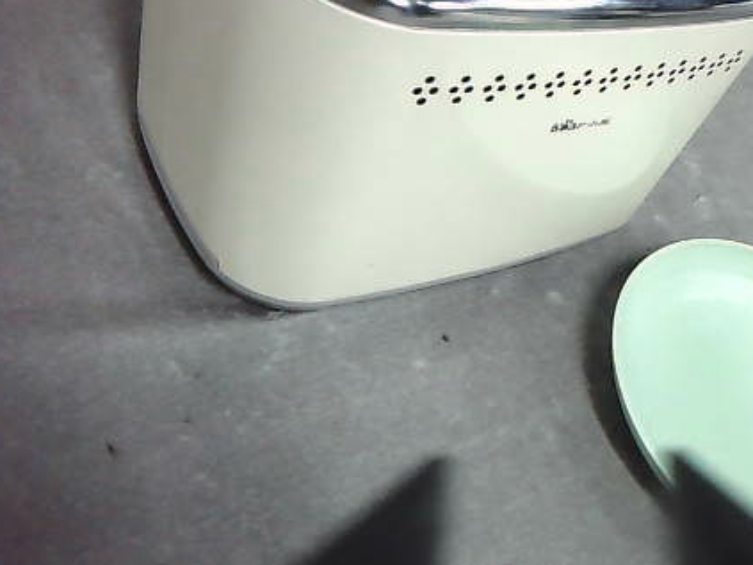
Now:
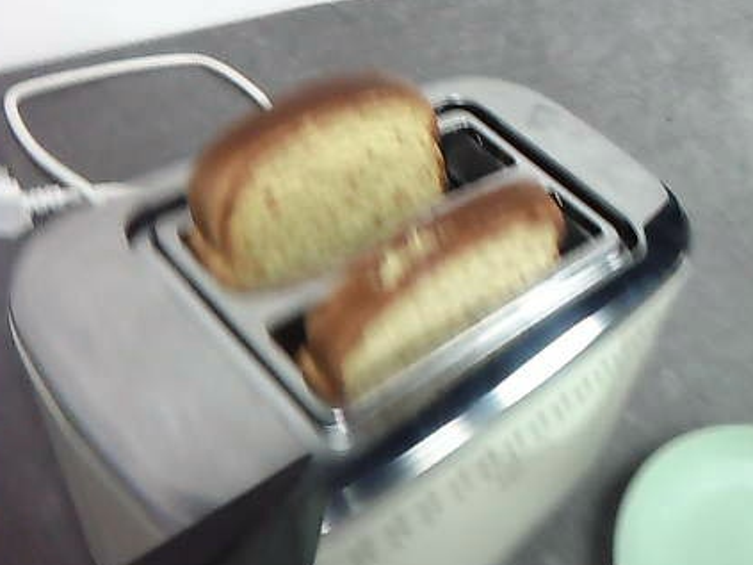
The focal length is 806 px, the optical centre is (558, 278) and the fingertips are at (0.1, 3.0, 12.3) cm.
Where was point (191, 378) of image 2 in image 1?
out of view
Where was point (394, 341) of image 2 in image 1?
out of view
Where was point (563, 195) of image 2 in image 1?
out of view
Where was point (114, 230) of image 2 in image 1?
out of view
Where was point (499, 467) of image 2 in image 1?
[562, 97]
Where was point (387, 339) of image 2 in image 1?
out of view
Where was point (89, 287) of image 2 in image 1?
out of view
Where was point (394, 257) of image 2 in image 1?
out of view
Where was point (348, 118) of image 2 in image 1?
out of view
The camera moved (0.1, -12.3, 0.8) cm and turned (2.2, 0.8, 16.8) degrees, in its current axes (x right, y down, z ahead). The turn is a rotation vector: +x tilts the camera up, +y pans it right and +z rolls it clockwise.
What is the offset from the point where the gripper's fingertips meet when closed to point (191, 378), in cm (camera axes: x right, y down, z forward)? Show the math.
Match in image 1: out of view, so can't triangulate
Estimated depth ≈ 24.8 cm
Right of the camera = (x − centre x) × depth / focal length = (191 − 558) × 24.8 / 806 = -11.3 cm
Down from the camera = (y − centre y) × depth / focal length = (378 − 278) × 24.8 / 806 = 3.1 cm
Offset = (right, down, depth) − fingertips = (-11.3, 3.1, 24.8) − (0.1, 3.0, 12.3) = (-11.4, 0.1, 12.5) cm
Between the fingers? no
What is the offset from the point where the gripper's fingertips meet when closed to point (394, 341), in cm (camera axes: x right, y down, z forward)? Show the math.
Match in image 1: out of view, so can't triangulate
Estimated depth ≈ 25.7 cm
Right of the camera = (x − centre x) × depth / focal length = (394 − 558) × 25.7 / 806 = -5.2 cm
Down from the camera = (y − centre y) × depth / focal length = (341 − 278) × 25.7 / 806 = 2.0 cm
Offset = (right, down, depth) − fingertips = (-5.2, 2.0, 25.7) − (0.1, 3.0, 12.3) = (-5.3, -1.0, 13.4) cm
Between the fingers? no
